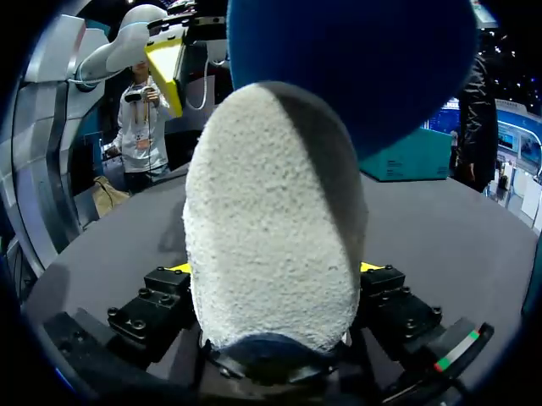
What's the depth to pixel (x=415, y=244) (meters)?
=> About 0.158 m.
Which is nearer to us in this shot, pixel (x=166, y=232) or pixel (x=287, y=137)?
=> Pixel (x=287, y=137).
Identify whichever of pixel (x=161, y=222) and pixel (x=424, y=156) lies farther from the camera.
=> Pixel (x=424, y=156).
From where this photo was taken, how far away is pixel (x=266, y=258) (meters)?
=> About 0.046 m.
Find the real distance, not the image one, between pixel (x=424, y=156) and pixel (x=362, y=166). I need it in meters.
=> About 0.187 m.
